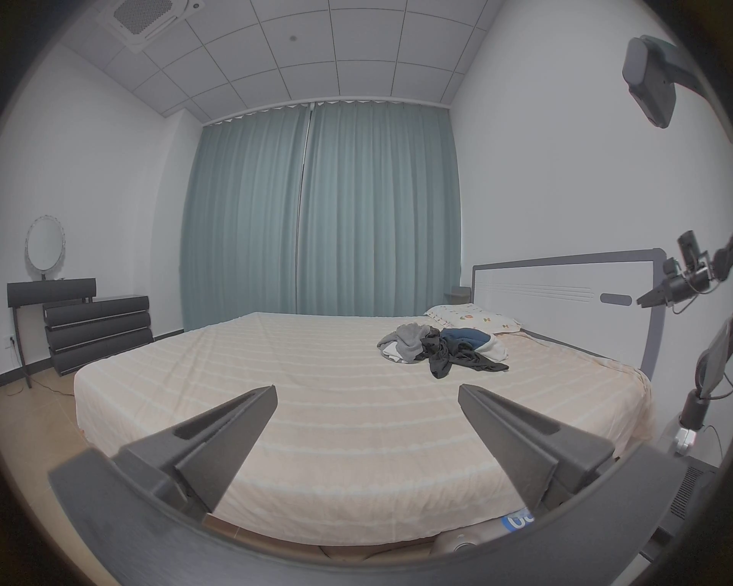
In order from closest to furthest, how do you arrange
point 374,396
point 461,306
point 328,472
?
point 328,472, point 374,396, point 461,306

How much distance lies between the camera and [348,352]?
81.3 cm

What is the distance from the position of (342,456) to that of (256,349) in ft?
2.140

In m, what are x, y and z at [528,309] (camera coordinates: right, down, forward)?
(0.972, 0.104, 0.966)

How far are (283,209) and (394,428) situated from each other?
2.105 metres

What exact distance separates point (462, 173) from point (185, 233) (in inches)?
129.92

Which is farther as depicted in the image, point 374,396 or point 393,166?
point 393,166

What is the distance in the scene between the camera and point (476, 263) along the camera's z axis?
163.8cm

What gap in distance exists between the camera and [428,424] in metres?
0.379

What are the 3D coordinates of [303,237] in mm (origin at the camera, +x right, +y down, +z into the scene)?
(-619, -553, 1904)

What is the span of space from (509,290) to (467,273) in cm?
69.0

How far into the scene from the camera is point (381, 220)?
1.907 m

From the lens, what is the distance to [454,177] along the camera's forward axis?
188.5cm

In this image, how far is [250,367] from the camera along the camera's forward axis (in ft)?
2.008

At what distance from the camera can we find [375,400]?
482mm

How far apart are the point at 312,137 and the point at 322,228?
1.116 meters

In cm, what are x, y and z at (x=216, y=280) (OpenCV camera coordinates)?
(-167.4, -13.0, 191.7)

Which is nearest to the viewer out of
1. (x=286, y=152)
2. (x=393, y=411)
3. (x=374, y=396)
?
(x=393, y=411)

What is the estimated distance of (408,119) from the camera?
182.9 centimetres

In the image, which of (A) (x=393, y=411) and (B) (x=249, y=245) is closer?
(A) (x=393, y=411)

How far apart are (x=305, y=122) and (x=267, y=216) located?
1236 millimetres

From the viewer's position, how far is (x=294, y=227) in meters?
1.894

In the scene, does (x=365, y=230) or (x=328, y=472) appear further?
(x=365, y=230)
